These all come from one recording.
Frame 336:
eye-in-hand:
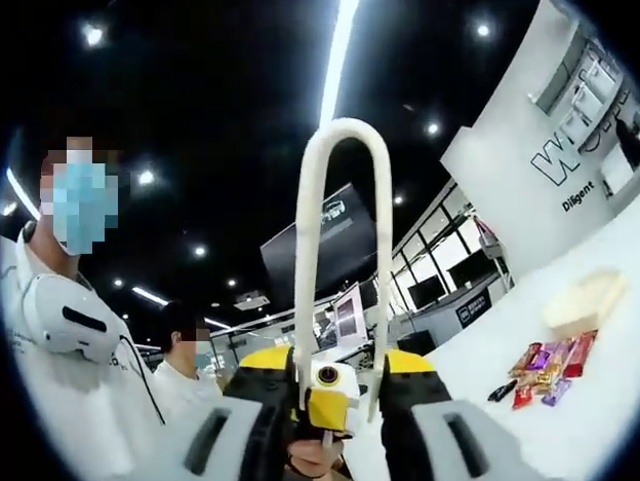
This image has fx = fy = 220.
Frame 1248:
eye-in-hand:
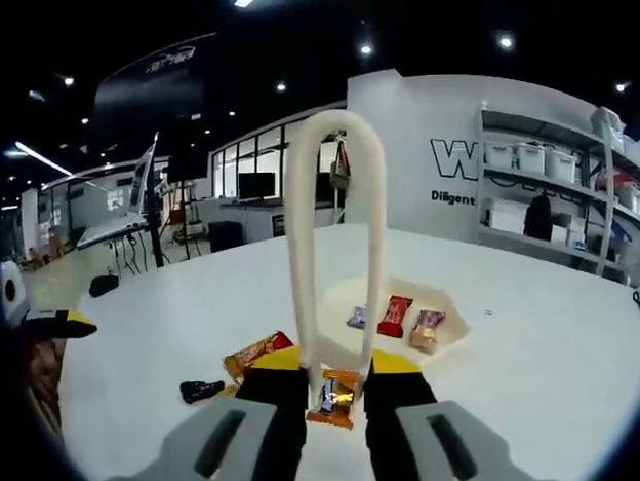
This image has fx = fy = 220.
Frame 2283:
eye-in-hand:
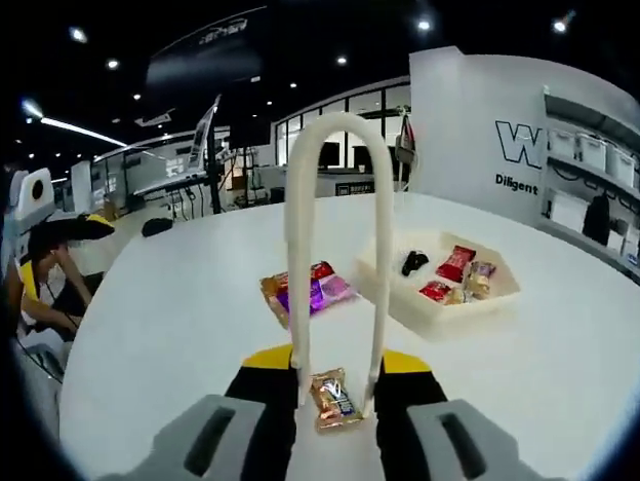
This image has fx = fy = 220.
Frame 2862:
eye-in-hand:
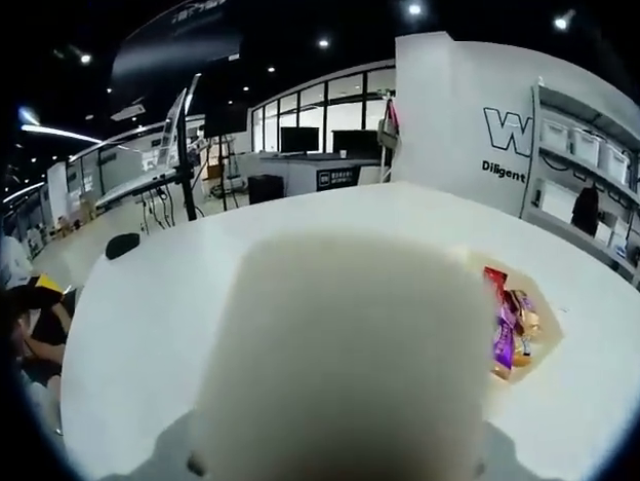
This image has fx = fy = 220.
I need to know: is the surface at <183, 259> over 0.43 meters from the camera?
no

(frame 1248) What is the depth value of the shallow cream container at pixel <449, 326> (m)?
0.23 meters

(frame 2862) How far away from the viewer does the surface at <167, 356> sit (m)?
0.14 meters

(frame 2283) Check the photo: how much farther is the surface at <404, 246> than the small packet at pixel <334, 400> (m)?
0.20 meters

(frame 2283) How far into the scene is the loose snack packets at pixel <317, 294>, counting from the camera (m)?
0.20 meters

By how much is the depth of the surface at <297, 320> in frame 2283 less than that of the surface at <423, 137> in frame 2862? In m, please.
1.96 meters

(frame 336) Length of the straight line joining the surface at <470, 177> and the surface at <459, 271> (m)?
1.73 meters

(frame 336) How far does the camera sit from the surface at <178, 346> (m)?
0.56 meters

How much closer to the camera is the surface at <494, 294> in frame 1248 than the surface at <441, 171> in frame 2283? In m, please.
1.79 meters

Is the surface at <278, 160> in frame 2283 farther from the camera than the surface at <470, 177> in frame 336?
yes

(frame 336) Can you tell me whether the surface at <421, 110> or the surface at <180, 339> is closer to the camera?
the surface at <180, 339>

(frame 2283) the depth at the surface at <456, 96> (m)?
1.66 meters

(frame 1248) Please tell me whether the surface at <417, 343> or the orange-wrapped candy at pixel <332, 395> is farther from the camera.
the surface at <417, 343>

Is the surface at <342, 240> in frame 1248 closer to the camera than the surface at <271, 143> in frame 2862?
yes

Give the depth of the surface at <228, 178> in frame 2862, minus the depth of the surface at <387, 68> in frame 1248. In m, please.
2.13 meters

